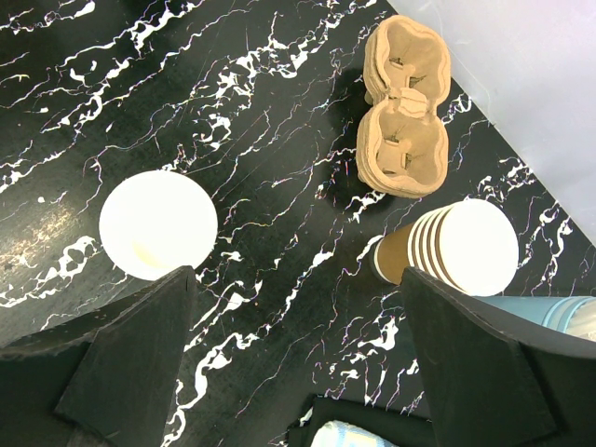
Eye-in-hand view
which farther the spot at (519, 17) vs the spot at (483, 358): spot at (519, 17)
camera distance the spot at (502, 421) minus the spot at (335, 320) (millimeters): -345
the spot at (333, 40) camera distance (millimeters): 479
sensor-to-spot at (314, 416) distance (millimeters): 383
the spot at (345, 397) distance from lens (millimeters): 410
